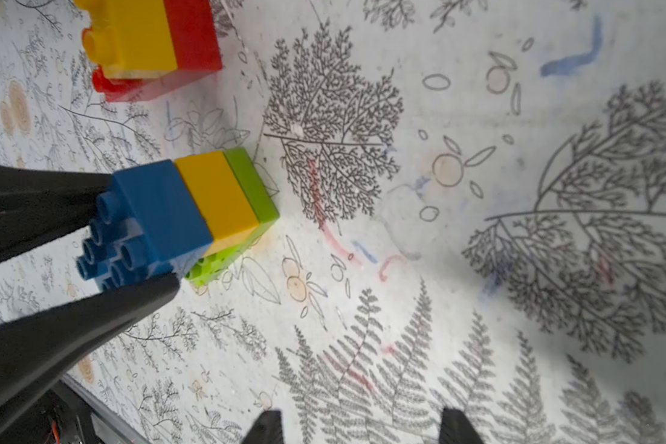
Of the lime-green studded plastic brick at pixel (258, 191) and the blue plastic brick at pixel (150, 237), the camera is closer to the blue plastic brick.
